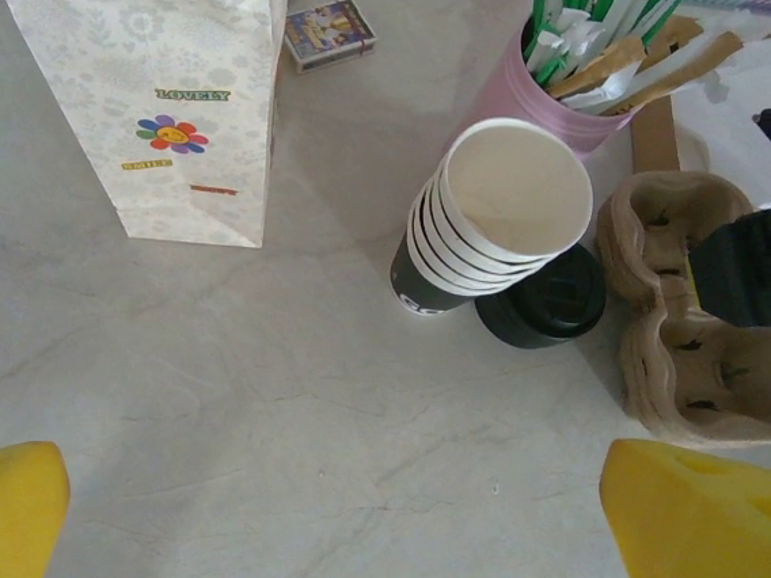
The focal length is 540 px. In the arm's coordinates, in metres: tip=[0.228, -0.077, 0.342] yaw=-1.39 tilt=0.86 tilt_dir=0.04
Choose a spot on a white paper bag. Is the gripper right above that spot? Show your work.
White paper bag: pixel (154, 37)
Where the gripper would land: (258, 485)
Error right in the picture ≈ -0.063 m
Error up in the picture ≈ 0.179 m
Picture right, in the arm's axes = (cos(yaw), sin(yaw)) = (cos(-1.39), sin(-1.39)) = (0.180, -0.984)
Picture up, in the arm's axes = (-sin(yaw), cos(yaw)) = (0.984, 0.180)
Move = error right × picture right + error up × picture up = -0.063 × (0.180, -0.984) + 0.179 × (0.984, 0.180) = (0.165, 0.094) m
Goal = tip + move = (0.228, -0.077) + (0.165, 0.094) = (0.393, 0.017) m
Length of the move = √(0.165² + 0.094²) = 0.190 m
Lined up (within 0.02 m)? 0.190 ≥ 0.02, so no
